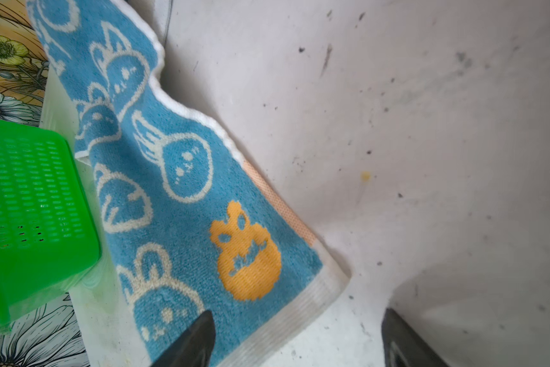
How far forward of the tool tip is the blue towel at (211, 246), along the tool axis? Still 4.5 cm.
If the hand keeps moving straight where it points, how far until the fingertips are level with the green basket at (49, 250)? Around 15.0 cm forward.
sideways offset the green basket at (49, 250) vs gripper 30.1 cm left, roughly.
